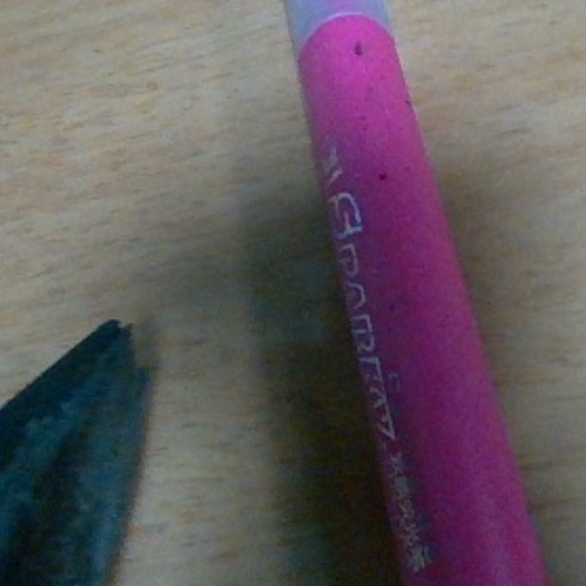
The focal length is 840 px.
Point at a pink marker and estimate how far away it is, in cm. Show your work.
Pixel: (393, 305)
Edge pixels: (342, 297), (458, 265)
Size in pixels = √((458 - 342)² + (297 - 265)²) = 120 px
Real size ≈ 1.5 cm
Distance from the camera = focal length × real size / size in pixels = 840 × 1.5 / 120 = 10.5 cm
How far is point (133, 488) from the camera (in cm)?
10.6
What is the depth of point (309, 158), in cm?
12.9
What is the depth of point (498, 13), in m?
0.139
